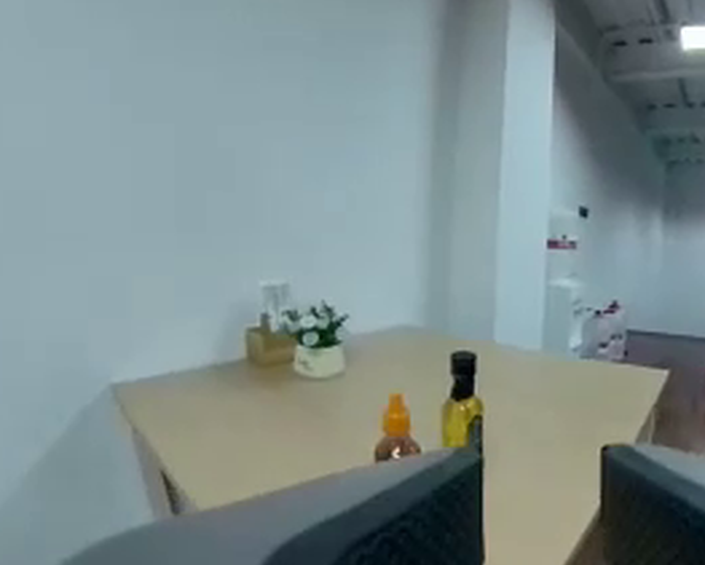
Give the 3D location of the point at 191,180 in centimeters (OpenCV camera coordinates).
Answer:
(-41.6, -24.5, 106.8)

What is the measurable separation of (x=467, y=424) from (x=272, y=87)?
3.481ft

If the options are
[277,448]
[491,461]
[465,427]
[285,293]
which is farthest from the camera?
[285,293]

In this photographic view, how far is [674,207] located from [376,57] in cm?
448.7

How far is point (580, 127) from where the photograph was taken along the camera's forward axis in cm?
264.7

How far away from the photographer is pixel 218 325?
116.3 centimetres

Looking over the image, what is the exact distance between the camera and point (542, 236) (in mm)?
1847

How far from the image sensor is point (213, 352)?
3.801 feet

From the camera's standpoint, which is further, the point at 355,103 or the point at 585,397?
the point at 355,103

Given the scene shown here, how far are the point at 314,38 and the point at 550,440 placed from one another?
1284 millimetres

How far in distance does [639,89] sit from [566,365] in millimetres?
4105

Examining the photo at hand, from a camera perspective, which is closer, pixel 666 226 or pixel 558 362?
pixel 558 362

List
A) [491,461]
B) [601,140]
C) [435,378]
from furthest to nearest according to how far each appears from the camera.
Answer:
[601,140], [435,378], [491,461]

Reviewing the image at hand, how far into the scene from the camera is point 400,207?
1.550m

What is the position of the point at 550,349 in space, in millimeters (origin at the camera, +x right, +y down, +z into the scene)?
(1163, 438, 2251)

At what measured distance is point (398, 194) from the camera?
5.021 feet

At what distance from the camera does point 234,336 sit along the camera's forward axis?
3.928 feet

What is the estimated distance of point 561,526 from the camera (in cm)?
43.0

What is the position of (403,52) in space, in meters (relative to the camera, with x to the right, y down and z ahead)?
(0.143, -0.883, 1.440)

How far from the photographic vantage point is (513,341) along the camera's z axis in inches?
68.60

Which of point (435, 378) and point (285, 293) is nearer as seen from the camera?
point (435, 378)

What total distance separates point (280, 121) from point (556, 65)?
2207 mm

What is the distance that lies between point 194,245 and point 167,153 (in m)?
0.231
